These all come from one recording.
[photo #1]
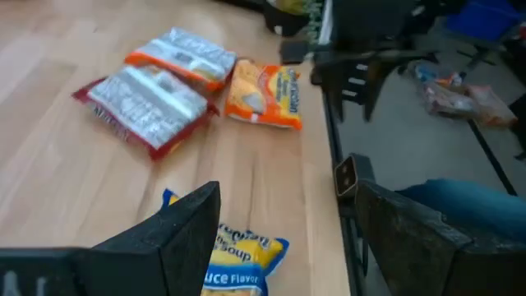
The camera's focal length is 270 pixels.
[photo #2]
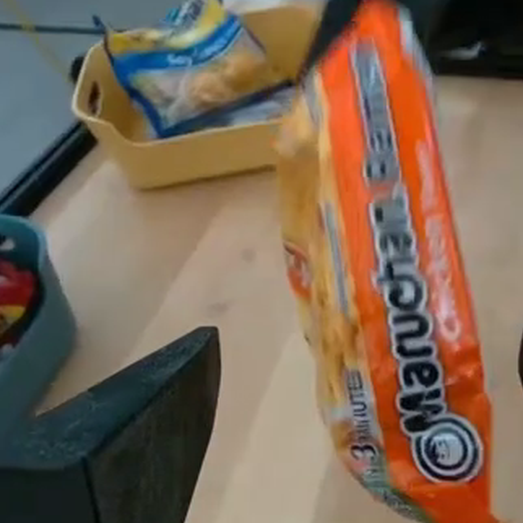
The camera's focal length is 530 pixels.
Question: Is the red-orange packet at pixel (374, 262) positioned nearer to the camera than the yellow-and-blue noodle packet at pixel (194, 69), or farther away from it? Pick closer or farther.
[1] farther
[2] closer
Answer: 2

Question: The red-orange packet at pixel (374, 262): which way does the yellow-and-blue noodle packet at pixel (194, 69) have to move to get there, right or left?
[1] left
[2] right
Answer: 2

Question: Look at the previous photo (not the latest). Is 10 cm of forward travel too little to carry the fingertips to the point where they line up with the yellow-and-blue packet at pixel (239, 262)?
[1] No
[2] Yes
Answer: 1

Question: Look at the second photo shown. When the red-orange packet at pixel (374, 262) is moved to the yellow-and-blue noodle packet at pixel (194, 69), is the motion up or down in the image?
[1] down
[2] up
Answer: 2

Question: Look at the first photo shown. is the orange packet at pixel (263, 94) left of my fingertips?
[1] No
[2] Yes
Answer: 2

